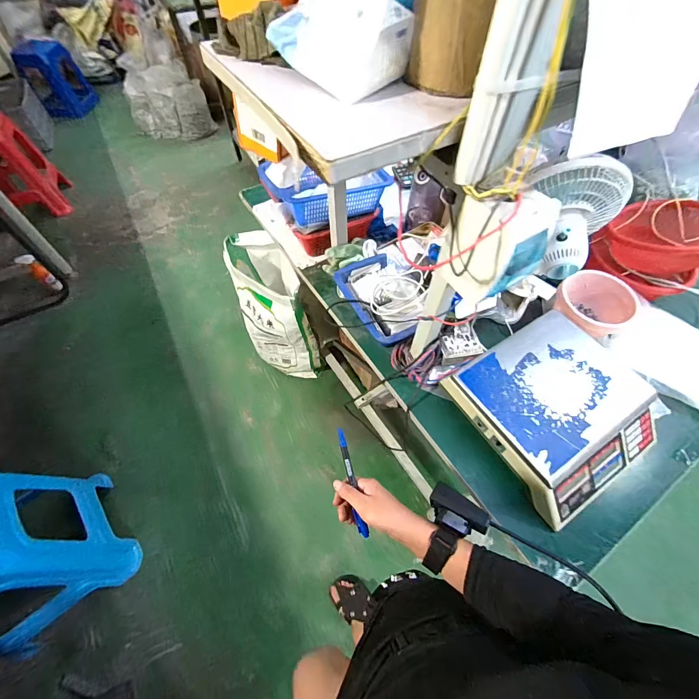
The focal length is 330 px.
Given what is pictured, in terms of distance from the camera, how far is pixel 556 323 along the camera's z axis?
2.094ft

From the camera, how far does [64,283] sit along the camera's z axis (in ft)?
5.01

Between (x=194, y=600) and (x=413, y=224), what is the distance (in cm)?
129.9

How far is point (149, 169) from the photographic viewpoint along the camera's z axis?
2.05 metres

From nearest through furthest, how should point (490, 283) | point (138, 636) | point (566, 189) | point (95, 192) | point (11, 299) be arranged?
point (490, 283) < point (566, 189) < point (138, 636) < point (11, 299) < point (95, 192)

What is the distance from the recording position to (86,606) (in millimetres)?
989

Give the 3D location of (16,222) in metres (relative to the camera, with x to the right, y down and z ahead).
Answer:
(-1.350, -0.516, 1.340)

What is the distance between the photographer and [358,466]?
4.151 ft

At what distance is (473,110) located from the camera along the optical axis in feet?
0.95

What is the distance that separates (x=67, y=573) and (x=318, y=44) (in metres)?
1.29

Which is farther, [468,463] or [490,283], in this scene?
[468,463]

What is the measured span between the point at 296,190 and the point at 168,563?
1.22 meters

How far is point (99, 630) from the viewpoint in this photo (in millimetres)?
969

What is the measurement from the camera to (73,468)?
118.6cm

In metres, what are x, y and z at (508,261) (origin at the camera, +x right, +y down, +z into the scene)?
(0.167, -0.093, 0.349)

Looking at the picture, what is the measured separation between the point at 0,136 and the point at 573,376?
251.2 centimetres

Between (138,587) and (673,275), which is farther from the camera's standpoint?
(138,587)

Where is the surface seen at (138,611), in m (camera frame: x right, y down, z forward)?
(-0.643, 0.797, 1.007)

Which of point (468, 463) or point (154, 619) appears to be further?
point (154, 619)

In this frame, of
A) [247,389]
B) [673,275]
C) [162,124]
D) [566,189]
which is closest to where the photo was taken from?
[566,189]

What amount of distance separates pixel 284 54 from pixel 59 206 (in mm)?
2177

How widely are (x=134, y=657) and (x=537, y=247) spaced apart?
1402 millimetres

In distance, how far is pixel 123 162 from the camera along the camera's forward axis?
2.07 m
